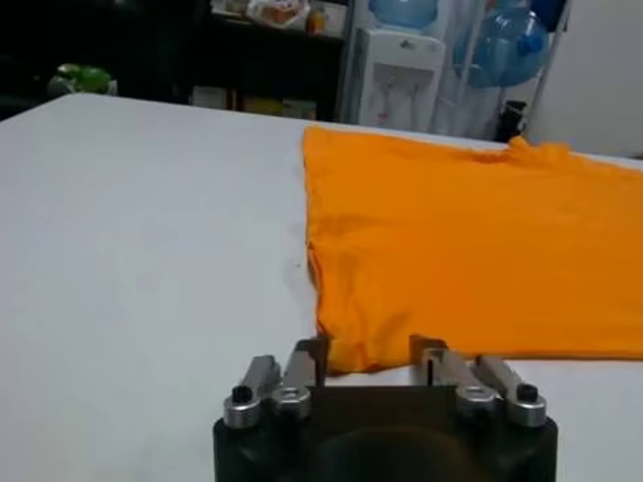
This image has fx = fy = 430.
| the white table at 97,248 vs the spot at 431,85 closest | white table at 97,248 |
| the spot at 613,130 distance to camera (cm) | 215 |
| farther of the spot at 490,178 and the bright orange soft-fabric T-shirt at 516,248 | spot at 490,178 |
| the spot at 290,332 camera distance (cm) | 24 |
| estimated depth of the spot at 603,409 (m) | 0.21 |
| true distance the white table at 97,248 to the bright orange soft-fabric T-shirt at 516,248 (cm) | 32 |
